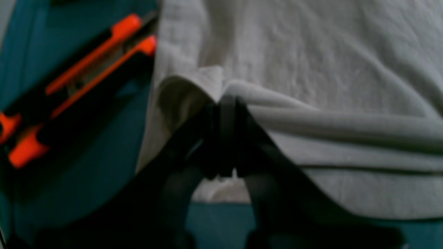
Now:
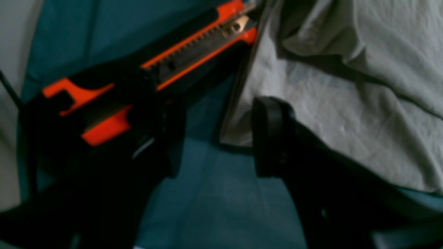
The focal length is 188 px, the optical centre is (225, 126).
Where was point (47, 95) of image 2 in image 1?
out of view
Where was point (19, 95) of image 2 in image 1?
out of view
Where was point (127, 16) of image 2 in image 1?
[56, 54]
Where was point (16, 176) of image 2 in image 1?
out of view
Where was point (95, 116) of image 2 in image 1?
[18, 135]
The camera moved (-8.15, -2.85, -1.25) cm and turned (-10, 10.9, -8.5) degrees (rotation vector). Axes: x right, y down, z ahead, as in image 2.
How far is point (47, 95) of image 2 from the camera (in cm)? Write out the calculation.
Same point in image 1: out of view, so can't triangulate
Estimated depth ≈ 9.6 cm
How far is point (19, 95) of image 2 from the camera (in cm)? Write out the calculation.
Same point in image 1: out of view, so can't triangulate
Estimated depth ≈ 10.8 cm
